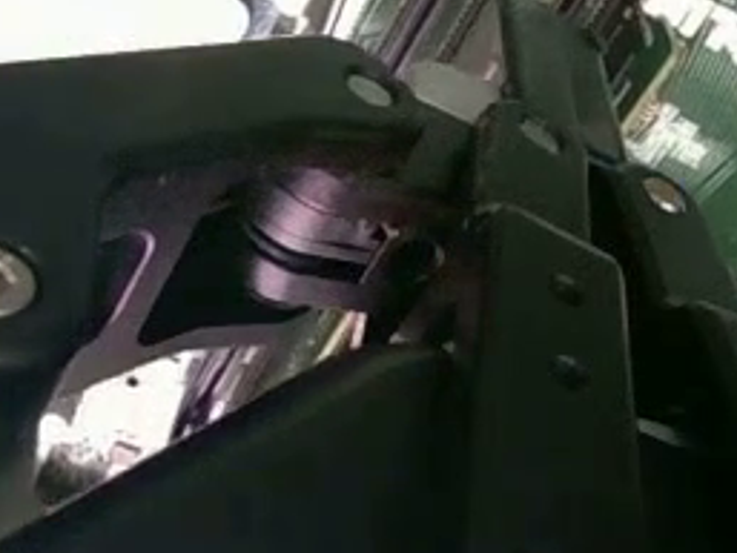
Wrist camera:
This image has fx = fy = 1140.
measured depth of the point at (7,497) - 8 cm
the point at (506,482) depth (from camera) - 7 cm
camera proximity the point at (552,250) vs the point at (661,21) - the point at (552,250)
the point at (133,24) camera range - 19 cm
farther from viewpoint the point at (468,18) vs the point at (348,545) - the point at (468,18)
